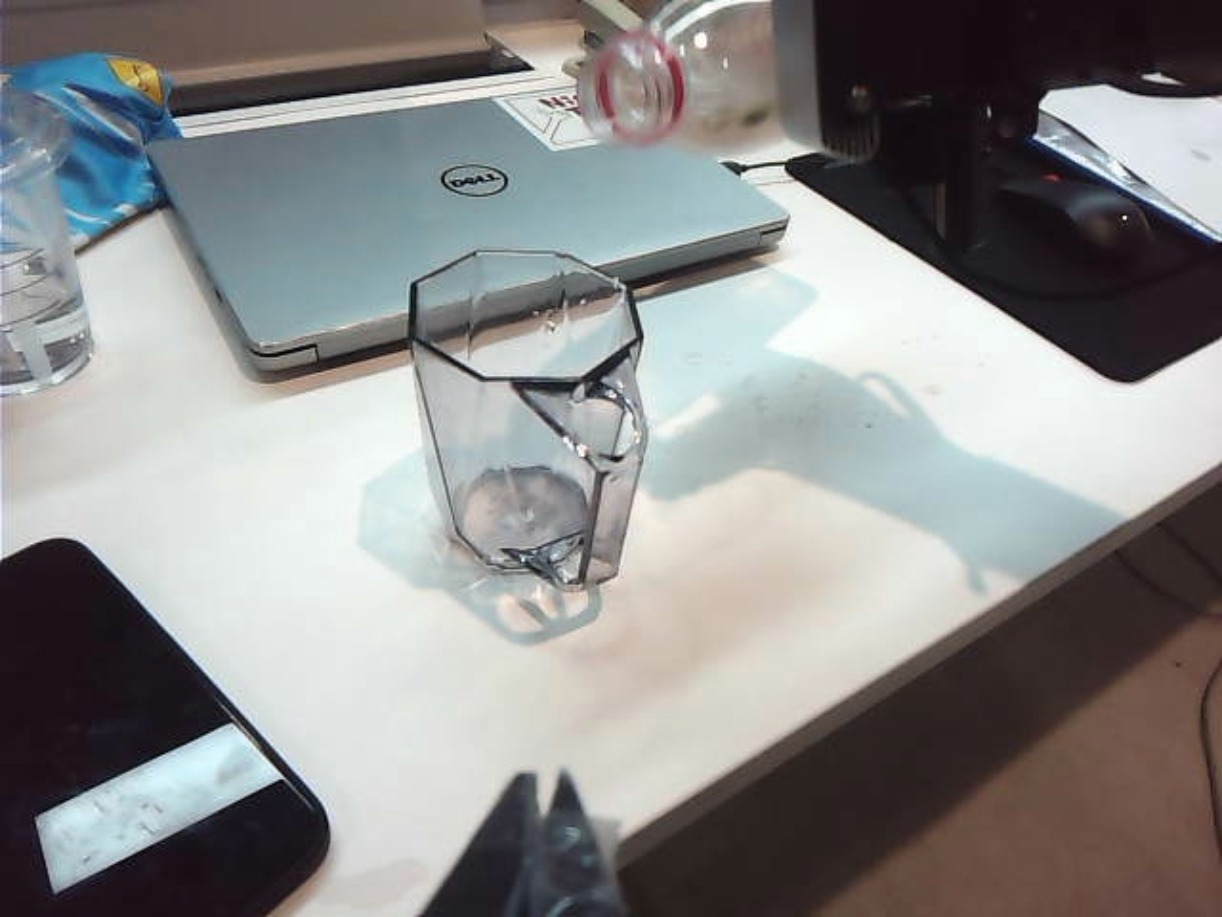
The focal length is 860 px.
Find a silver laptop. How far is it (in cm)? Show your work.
Position in the image: (316, 218)
Edge pixels: (201, 258), (746, 184)
Span in the image = sqrt((746 - 201)^2 + (258 - 184)^2) = 550 px
Actual span: about 32.1 cm
Depth = focal length * actual span / span in the image = 860 * 32.1 / 550 = 50.2 cm
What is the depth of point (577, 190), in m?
0.527
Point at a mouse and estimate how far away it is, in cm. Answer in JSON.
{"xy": [1089, 218], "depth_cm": 55.6}
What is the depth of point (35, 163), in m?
0.331
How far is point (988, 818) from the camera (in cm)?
104.8
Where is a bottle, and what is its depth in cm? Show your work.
Position in the image: (690, 77)
Edge pixels: (581, 76), (776, 76)
Span in the image = 776 - 581 = 195 px
Actual span: about 6.4 cm
Depth = focal length * actual span / span in the image = 860 * 6.4 / 195 = 28.2 cm
